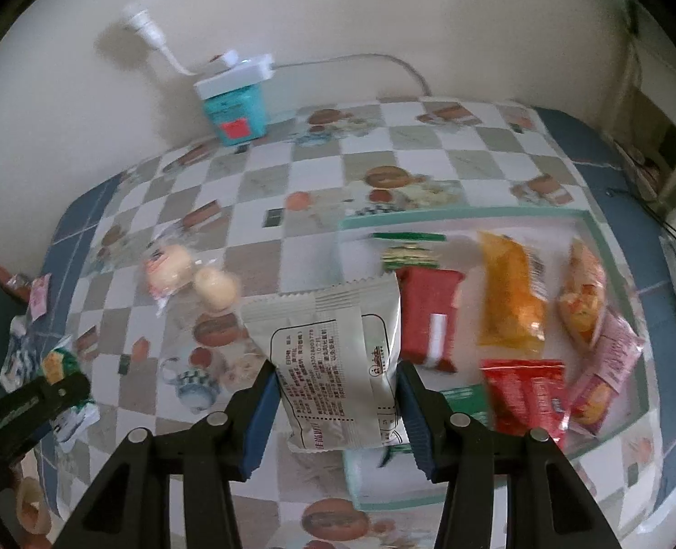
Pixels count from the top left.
Of the pale grey snack packet at (335,363) and the red packet at (526,392), the one with the larger depth is the red packet.
From the look of it, the spot at (320,283) is 25.1 centimeters from the camera.
Of the mint-rimmed tray at (444,212) and the red bar at (427,315), the camera is closer to the red bar.
The distance between the lens and the teal box at (237,113) is 33.3 centimeters.
Along the camera's viewing axis, the orange packet at (510,294) is 17.8 centimeters out.
